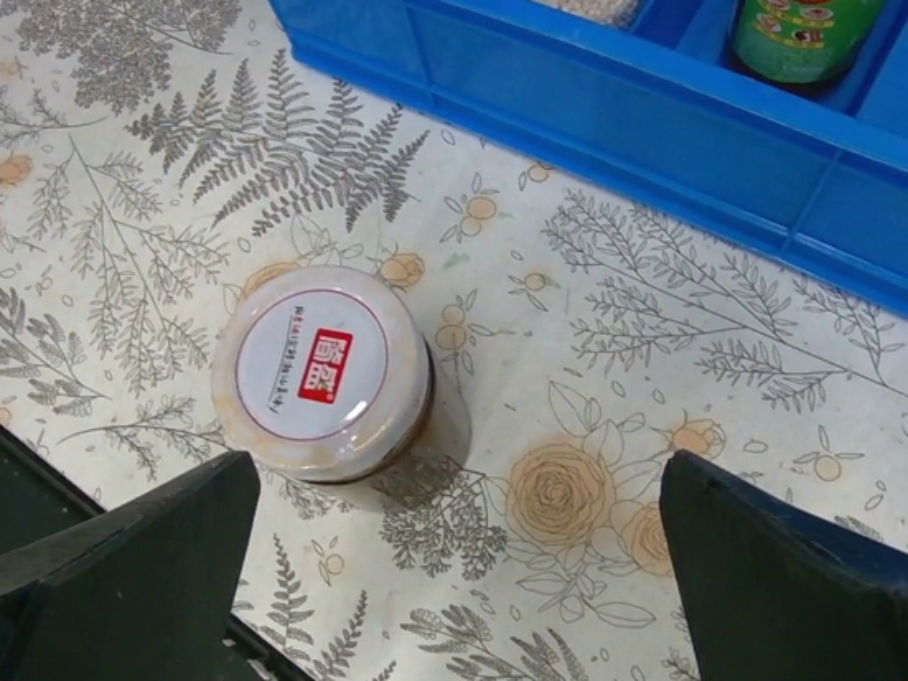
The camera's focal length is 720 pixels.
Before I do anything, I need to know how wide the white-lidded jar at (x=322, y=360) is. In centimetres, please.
6.3
